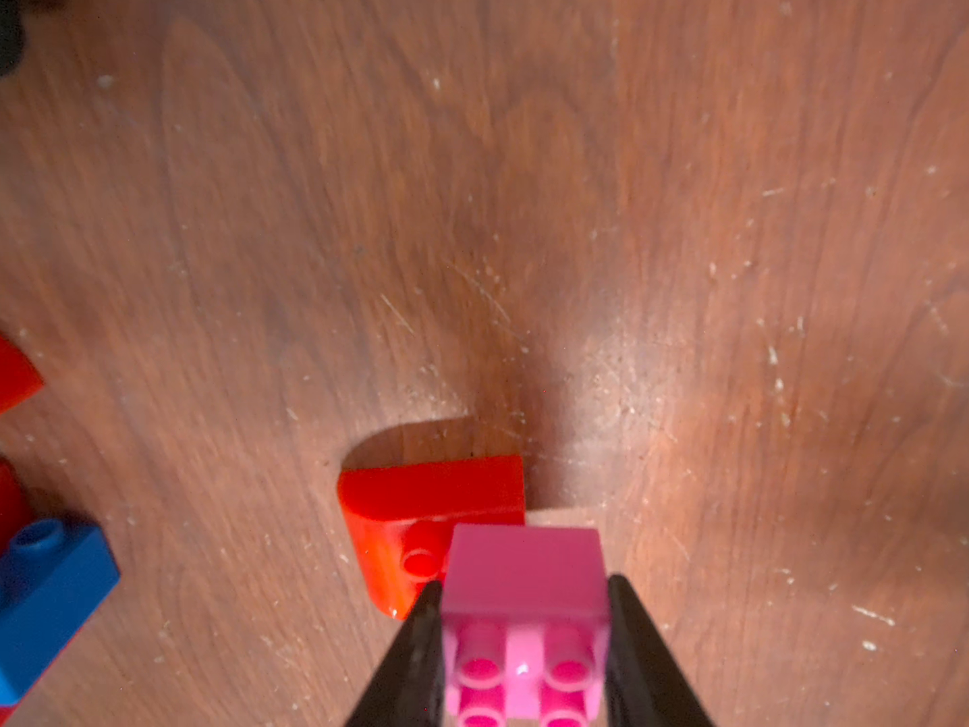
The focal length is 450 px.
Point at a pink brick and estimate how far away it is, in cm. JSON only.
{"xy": [526, 601], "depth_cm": 7.8}
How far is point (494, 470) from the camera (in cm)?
11.5
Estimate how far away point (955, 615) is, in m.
0.154
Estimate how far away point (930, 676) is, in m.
0.168
